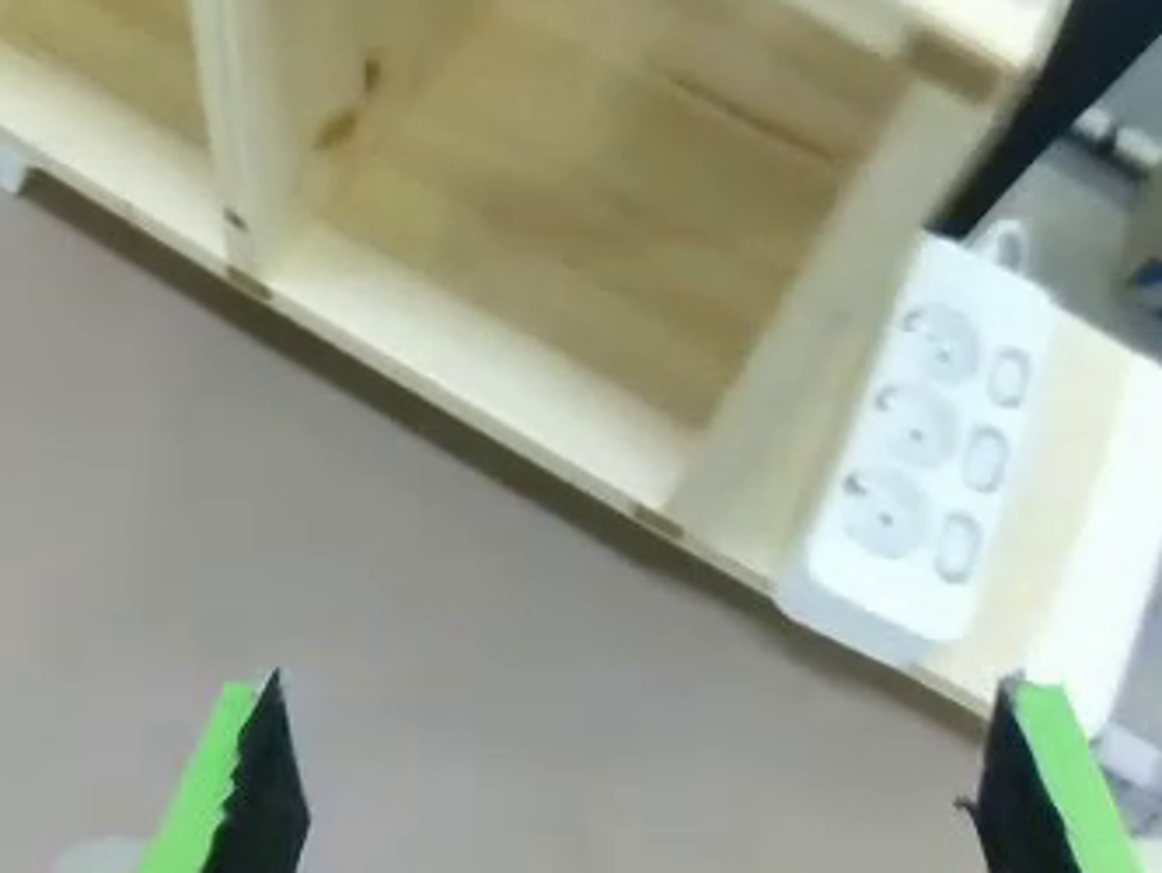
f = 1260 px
For the white power strip seen at (884, 574), the width is 0.070 m.
